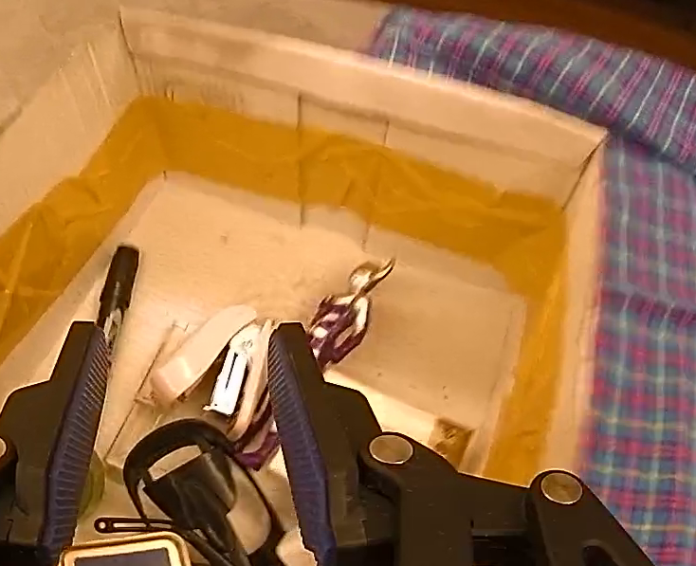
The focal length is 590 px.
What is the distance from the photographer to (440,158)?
24.8 cm

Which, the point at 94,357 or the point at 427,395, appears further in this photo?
the point at 427,395

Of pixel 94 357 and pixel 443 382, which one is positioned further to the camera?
pixel 443 382

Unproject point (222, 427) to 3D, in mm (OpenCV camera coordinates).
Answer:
(-52, 64, 248)

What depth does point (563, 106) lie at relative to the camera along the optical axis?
38.3 centimetres

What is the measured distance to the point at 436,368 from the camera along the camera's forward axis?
0.287m

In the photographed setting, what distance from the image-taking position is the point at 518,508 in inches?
3.21

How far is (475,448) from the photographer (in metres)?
0.265

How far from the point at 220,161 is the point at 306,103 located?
2.91 inches

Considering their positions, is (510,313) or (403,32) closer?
(510,313)

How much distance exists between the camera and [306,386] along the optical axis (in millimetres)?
102

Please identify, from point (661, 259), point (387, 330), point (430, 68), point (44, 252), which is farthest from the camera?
point (430, 68)

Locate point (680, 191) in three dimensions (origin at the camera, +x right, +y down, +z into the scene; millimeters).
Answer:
(237, -50, 358)

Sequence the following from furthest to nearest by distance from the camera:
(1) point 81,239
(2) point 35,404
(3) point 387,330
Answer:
(3) point 387,330 → (1) point 81,239 → (2) point 35,404

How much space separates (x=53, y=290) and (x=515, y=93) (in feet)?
1.072

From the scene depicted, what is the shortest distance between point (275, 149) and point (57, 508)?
22.6cm

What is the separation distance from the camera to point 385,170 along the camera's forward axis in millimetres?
264

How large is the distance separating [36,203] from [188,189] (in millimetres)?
114

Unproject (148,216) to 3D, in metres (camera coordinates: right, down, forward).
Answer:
(-0.113, -0.037, 0.316)

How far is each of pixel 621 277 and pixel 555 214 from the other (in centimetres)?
10.4

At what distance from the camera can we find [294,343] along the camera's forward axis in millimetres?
114

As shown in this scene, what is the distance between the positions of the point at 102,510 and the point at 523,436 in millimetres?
180

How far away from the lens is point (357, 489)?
0.083 meters
